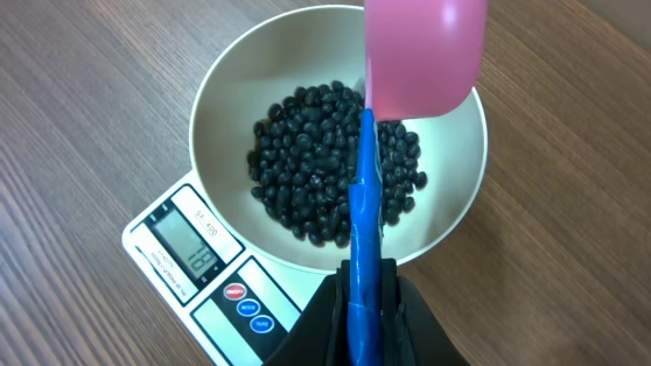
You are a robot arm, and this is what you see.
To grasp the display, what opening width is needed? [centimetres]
2.1 cm
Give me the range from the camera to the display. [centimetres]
26.7 cm
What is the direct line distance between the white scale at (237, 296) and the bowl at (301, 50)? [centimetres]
17.4 cm
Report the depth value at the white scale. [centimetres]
25.4 cm
